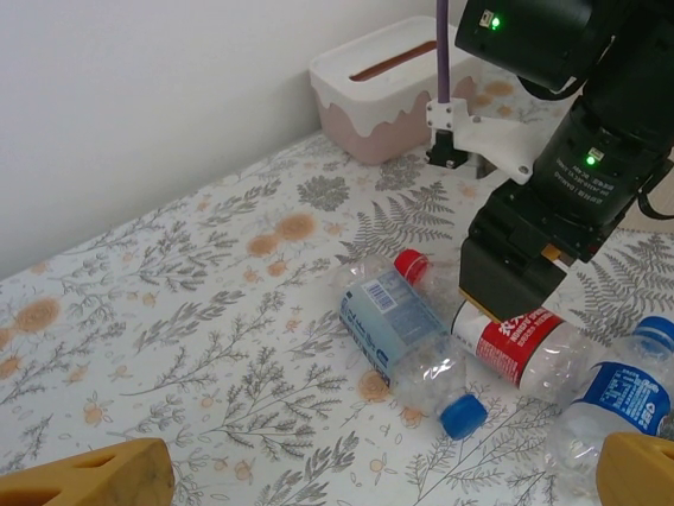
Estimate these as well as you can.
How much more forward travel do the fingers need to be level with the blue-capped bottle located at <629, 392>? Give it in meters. 0.182
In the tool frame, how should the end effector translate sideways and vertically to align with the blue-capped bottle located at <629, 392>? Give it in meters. right by 0.167; down by 0.126
